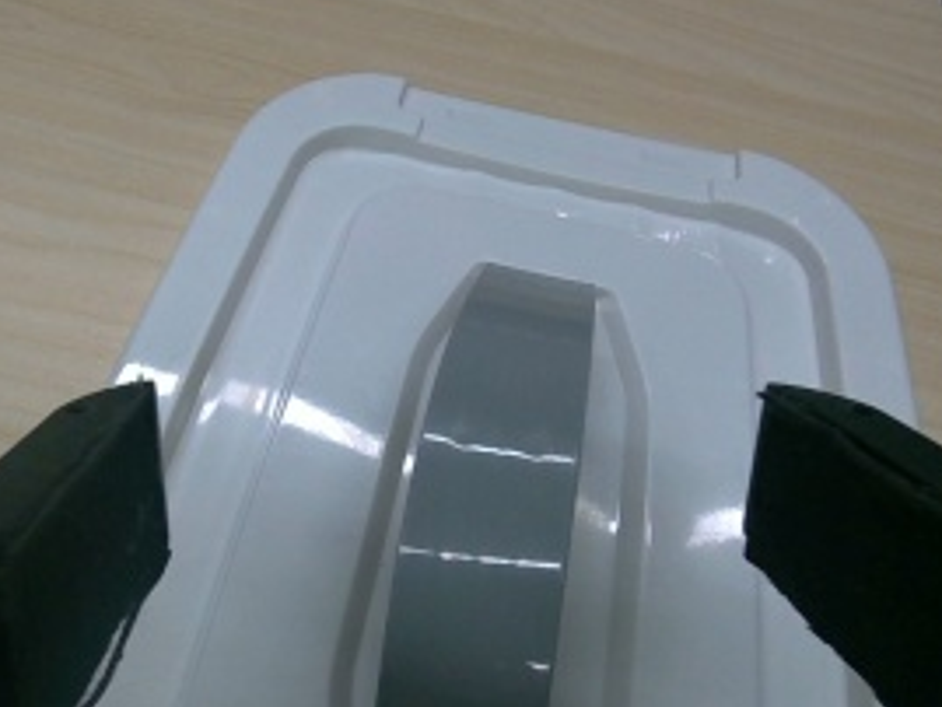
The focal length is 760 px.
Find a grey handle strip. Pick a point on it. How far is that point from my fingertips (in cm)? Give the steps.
Where the fingertips would meet: pixel (450, 429), depth ~ 11.2 cm
Grey handle strip: pixel (492, 488), depth ~ 11.0 cm
Forward = object depth - fingertip depth = 11.0 - 11.2 = -0.2 cm
Right of the fingertips ~ 0.6 cm
Down from the fingertips ~ 0.8 cm
Straight-line distance = sqrt(forward**2 + right**2 + down**2) = sqrt((-0.2)**2 + 0.6**2 + 0.8**2) = 1.0 cm
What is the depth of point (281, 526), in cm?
15.1
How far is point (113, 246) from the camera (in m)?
0.189
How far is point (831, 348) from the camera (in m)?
0.177
